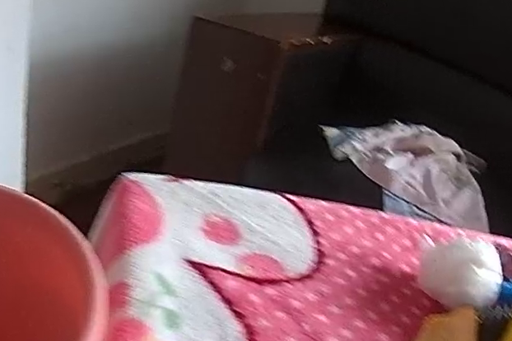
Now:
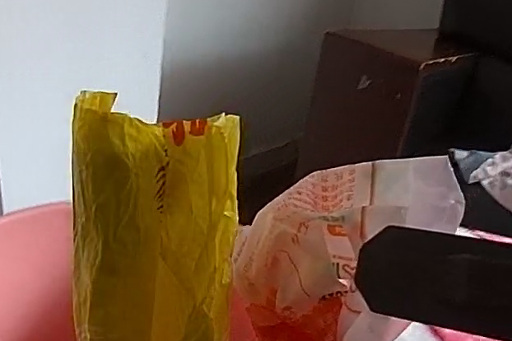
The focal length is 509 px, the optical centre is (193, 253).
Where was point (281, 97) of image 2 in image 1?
[168, 83]
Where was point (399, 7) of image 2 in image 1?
out of view
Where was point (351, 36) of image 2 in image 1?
[218, 21]
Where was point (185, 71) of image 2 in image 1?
[65, 60]
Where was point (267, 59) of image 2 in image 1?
[152, 47]
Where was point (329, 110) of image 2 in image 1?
[196, 93]
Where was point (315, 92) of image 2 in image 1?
[183, 76]
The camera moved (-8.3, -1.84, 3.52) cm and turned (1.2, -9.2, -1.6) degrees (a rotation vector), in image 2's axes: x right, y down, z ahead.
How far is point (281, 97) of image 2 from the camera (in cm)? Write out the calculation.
Match in image 1: (168, 83)
Lens distortion: too large to triangulate
Estimated depth ≈ 143.9 cm
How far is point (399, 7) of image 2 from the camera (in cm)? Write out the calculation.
Match in image 1: out of view, so can't triangulate
Estimated depth ≈ 138.2 cm
